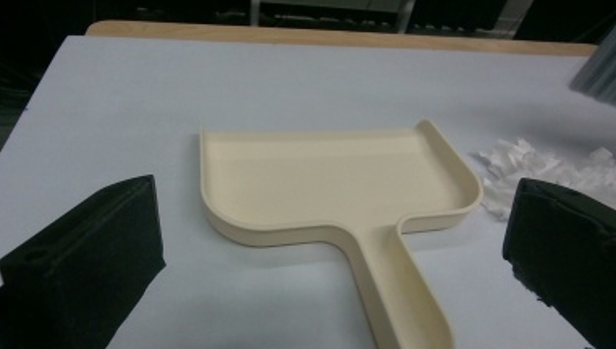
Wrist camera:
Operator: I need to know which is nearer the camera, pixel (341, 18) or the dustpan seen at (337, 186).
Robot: the dustpan seen at (337, 186)
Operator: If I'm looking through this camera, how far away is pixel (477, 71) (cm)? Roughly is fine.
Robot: 41 cm
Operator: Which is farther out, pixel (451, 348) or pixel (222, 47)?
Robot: pixel (222, 47)
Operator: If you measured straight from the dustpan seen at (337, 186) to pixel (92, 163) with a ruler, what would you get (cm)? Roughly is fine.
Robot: 16 cm
